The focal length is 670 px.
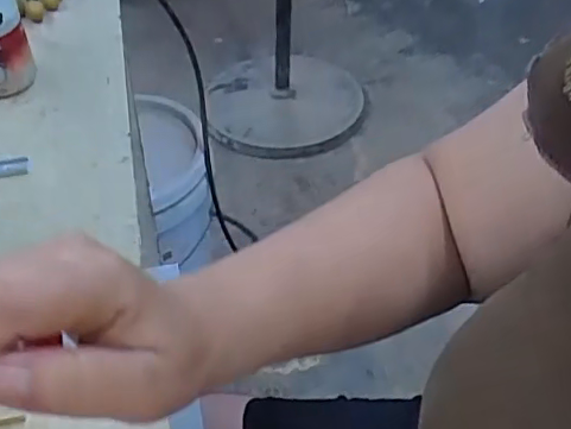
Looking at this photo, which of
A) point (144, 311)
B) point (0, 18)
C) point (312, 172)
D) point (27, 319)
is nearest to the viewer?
point (27, 319)

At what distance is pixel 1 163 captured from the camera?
59.0 centimetres

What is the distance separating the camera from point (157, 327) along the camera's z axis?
0.217 meters

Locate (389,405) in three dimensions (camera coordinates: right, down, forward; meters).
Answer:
(0.086, 0.162, 0.581)

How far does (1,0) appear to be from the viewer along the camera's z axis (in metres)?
0.600

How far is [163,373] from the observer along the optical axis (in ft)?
0.702

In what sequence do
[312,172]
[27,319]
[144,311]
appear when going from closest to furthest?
[27,319], [144,311], [312,172]

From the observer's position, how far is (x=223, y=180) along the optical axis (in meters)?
1.520

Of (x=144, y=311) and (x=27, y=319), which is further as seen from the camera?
(x=144, y=311)

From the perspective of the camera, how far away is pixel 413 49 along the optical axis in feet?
6.568

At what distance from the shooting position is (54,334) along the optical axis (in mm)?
194

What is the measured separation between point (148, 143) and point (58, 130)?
455 mm

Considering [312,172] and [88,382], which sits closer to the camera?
[88,382]

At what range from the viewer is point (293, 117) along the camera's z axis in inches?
67.38

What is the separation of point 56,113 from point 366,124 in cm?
117.1

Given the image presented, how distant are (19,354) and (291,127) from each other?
1.515m

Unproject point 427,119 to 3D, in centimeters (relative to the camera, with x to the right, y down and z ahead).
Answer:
(34.9, -23.6, 178.3)

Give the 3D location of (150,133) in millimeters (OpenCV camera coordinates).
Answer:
(-224, -133, 1097)

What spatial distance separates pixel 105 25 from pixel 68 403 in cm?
62.1

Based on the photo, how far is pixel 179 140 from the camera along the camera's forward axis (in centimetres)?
110.2

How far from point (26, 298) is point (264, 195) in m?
1.342

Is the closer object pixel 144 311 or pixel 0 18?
pixel 144 311

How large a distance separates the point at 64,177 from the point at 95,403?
434mm
